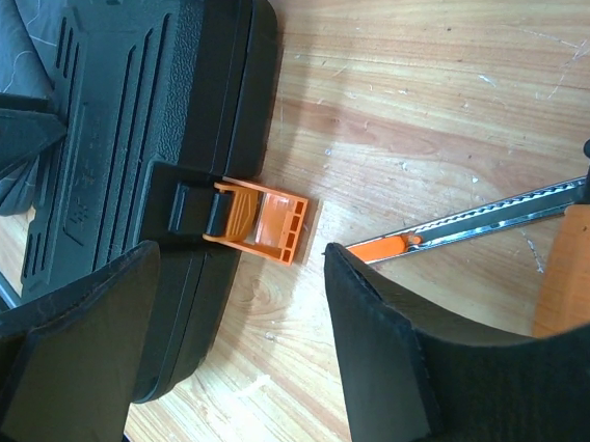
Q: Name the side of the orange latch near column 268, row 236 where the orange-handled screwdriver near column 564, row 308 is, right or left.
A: Right.
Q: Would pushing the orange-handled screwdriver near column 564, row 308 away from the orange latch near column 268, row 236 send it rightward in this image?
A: Yes.
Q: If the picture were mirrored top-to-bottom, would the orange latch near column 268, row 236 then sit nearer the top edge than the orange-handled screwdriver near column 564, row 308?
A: No.
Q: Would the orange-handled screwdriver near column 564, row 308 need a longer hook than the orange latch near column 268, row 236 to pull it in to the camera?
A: No.
